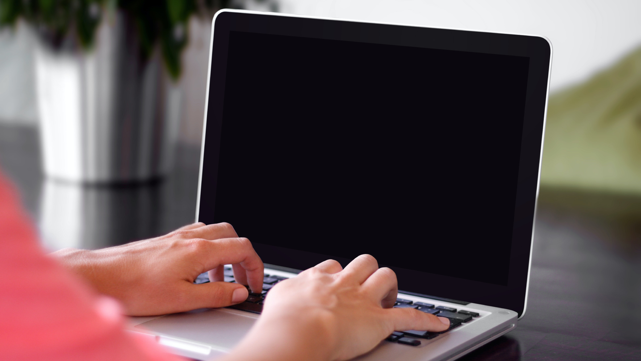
camera depth of the screen bezel at column 416, row 40 (m): 0.858
the spot at column 431, row 144 z distance from camera (m): 0.851
range to the spot at column 287, row 182 (m): 0.907
depth reading for the silver laptop lid at column 378, row 149 (m): 0.870
the spot at column 478, row 287 depth from viewpoint (m): 0.824
the silver laptop lid at column 378, row 149–the screen bezel at column 416, row 40 distance (m): 0.103
distance between the spot at column 431, row 144 and the spot at column 478, row 287 (m): 0.131
lens-to-spot at column 322, row 45 distance (m): 0.892
